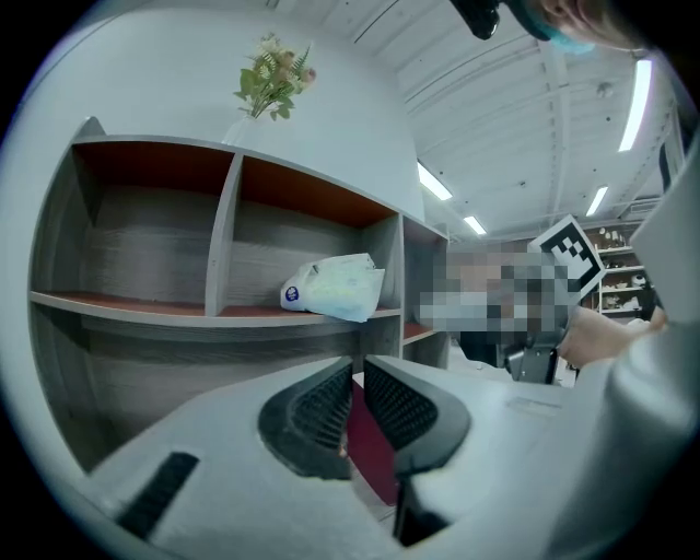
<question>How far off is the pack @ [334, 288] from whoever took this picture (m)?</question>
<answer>0.214 m.</answer>
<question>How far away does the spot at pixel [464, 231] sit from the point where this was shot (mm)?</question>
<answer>The depth is 3931 mm.</answer>
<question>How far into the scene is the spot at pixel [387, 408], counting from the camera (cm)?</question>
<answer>Depth: 7.6 cm.</answer>
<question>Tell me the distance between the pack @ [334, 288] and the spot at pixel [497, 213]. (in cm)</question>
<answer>My estimate is 449.2 cm.</answer>
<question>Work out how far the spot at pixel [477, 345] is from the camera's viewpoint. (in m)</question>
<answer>Estimated at 0.166 m.</answer>
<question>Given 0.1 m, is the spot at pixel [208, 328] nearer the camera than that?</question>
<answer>No</answer>
